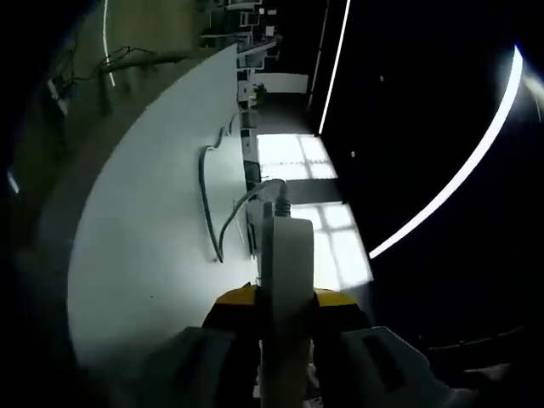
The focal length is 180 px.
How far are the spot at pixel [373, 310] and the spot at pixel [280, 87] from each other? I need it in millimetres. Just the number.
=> 6079
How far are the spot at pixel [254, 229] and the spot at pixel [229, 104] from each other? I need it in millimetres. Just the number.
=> 858
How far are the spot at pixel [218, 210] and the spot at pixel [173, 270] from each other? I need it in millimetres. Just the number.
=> 211
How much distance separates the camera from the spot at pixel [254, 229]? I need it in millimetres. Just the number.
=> 1187
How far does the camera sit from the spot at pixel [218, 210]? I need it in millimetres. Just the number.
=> 311
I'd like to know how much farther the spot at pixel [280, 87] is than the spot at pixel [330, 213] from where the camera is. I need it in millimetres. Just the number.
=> 1296
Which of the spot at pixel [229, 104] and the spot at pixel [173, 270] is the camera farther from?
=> spot at pixel [229, 104]
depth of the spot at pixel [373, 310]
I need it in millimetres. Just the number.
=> 2345
